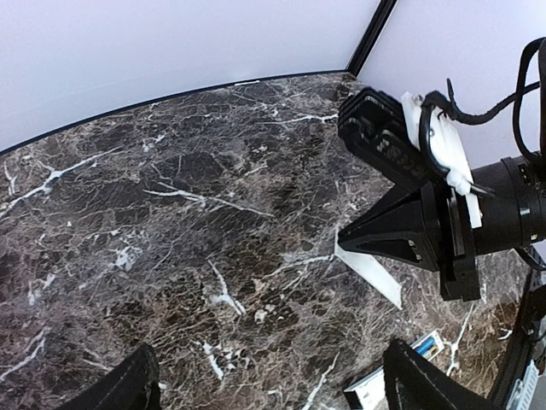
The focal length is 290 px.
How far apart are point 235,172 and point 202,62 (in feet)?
0.795

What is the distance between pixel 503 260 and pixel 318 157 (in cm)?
46.2

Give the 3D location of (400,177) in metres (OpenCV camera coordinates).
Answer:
(0.066, -0.014, 0.132)

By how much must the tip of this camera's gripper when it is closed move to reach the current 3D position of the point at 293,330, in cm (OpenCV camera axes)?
(2.7, 8.0, 20.3)

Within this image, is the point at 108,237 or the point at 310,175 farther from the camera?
the point at 310,175

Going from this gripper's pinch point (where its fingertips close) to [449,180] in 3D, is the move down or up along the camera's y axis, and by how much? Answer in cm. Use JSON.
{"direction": "up", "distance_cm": 6.6}

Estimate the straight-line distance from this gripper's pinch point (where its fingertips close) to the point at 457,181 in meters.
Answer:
0.110

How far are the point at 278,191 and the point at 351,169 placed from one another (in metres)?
0.154

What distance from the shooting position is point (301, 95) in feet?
1.922

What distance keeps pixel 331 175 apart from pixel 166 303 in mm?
311

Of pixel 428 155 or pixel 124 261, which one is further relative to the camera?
pixel 124 261

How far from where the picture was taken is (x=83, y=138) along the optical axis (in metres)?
0.366

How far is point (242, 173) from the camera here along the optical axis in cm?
40.7

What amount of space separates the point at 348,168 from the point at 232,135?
20.0cm

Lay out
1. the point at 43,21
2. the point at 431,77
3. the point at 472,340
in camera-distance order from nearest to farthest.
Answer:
the point at 43,21 < the point at 472,340 < the point at 431,77

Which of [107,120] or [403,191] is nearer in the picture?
[403,191]

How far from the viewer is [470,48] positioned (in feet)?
1.728

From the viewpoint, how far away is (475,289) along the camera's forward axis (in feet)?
0.467

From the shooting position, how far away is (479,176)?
14.2cm

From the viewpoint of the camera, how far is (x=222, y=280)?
30.9cm

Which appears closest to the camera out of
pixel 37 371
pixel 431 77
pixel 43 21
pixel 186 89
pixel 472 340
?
pixel 37 371

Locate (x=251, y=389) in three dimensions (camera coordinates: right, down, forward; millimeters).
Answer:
(-14, 178, 247)

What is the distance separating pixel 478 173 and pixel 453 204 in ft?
0.088

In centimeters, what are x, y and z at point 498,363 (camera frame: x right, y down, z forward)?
(38.1, 25.8, 32.4)

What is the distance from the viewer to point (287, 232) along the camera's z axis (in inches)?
14.55

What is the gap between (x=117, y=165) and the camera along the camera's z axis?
1.169 ft

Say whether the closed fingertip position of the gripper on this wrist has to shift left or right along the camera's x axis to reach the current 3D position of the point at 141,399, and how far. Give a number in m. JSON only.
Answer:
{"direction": "left", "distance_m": 0.044}
